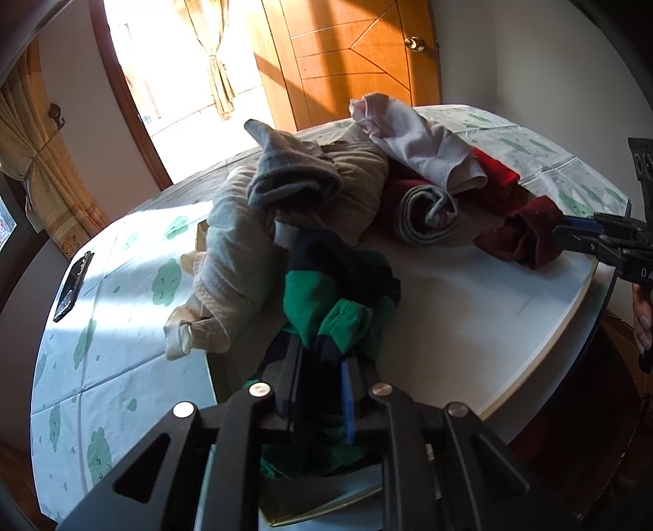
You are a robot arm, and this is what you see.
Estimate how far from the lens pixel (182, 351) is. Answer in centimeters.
Roughly 11.8 cm.
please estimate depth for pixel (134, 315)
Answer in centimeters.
About 21.5 cm.
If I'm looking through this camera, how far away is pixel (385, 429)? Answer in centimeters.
That's 6.4 cm.
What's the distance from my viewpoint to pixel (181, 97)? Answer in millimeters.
It's about 1623 mm away.
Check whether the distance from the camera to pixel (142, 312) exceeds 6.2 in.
yes
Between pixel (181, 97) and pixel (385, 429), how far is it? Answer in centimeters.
That's roughly 273.8 cm.
